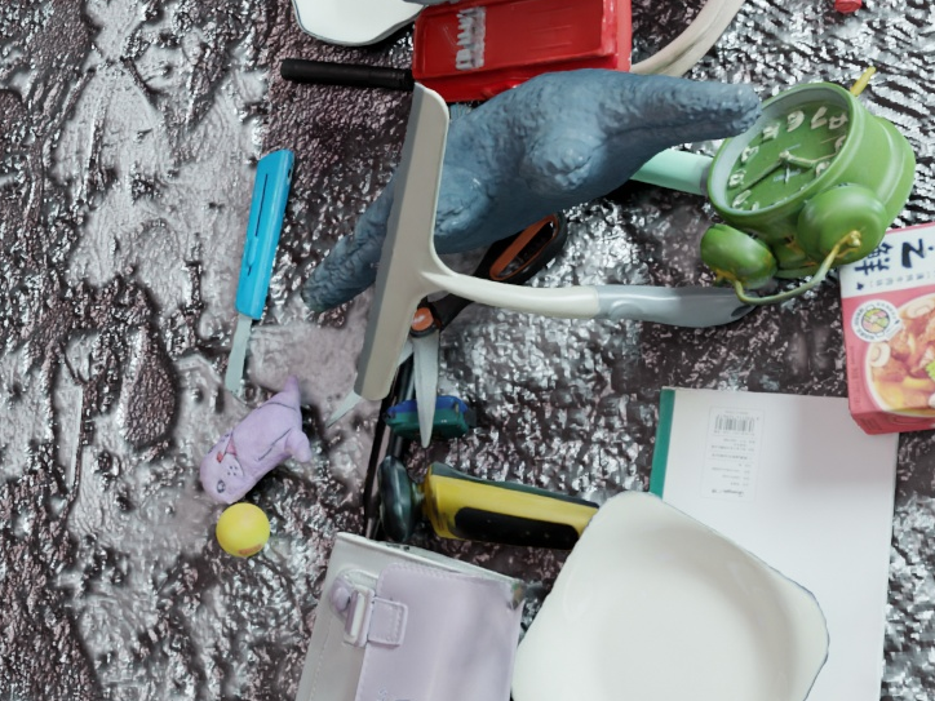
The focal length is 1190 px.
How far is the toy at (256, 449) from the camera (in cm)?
91.3
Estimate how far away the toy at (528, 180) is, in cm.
78.7
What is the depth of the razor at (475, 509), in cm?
79.1
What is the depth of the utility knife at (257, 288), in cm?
98.0
